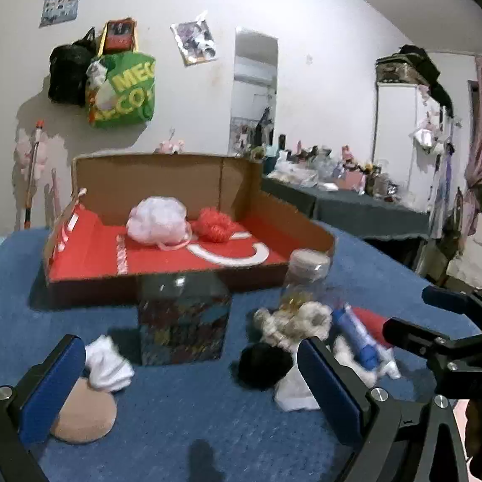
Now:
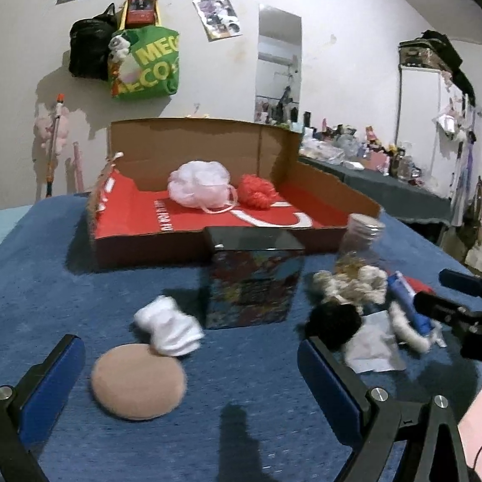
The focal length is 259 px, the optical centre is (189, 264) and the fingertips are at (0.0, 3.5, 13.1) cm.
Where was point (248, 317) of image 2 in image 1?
[182, 356]
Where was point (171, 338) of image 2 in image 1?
[103, 376]
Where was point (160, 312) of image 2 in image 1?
[99, 351]
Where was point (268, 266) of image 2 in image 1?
[192, 312]
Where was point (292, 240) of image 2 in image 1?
[219, 286]
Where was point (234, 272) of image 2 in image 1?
[159, 319]
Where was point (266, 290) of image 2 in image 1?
[194, 333]
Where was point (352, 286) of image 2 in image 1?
[292, 323]
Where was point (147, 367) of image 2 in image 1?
[84, 399]
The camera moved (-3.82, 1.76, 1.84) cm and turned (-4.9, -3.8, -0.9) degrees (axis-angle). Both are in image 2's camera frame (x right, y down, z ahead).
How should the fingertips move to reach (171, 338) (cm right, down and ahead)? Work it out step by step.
Same point in image 1: (103, 376)
Lens distortion: too large to triangulate
Depth by eye ≈ 15.2 cm
Right of the camera ≈ -1.1 cm
Down from the camera ≈ 4.5 cm
Offset = (right, down, depth) − fingertips = (-1.1, 4.5, 15.2) − (0.0, 3.5, 13.1) = (-1.1, 1.0, 2.1) cm
Between the fingers? no
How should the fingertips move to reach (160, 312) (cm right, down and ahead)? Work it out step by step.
Same point in image 1: (99, 351)
Lens distortion: too large to triangulate
Depth by eye ≈ 17.2 cm
Right of the camera = (x − centre x) × depth ÷ focal length = (160 − 189) × 17.2 ÷ 259 = -1.9 cm
Down from the camera = (y − centre y) × depth ÷ focal length = (312 − 264) × 17.2 ÷ 259 = 3.2 cm
Offset = (right, down, depth) − fingertips = (-1.9, 3.2, 17.2) − (0.0, 3.5, 13.1) = (-1.9, -0.3, 4.1) cm
Between the fingers? no
